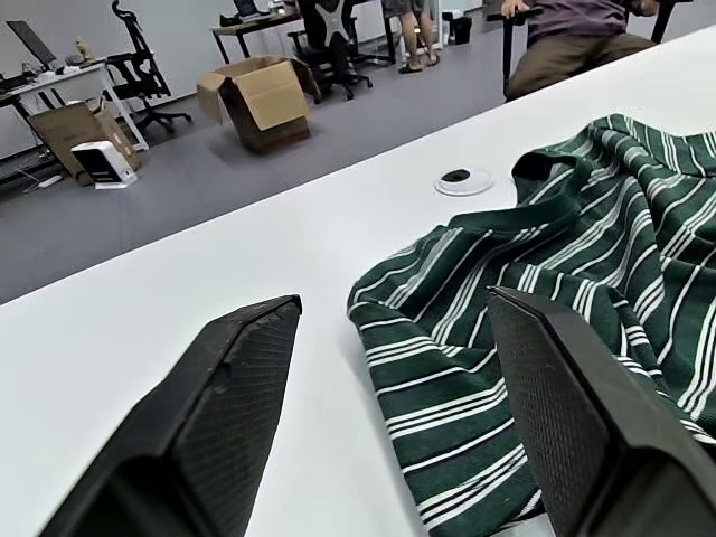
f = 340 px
In this picture, how far from the camera is point (x=234, y=373)? -> Around 6.4 cm.
Depth-wise, how much farther is point (x=405, y=176) than point (x=681, y=350)? -> Just about 21.7 cm.
camera to point (x=690, y=451) longer than camera to point (x=397, y=393)? Reply YES or NO. -> NO.
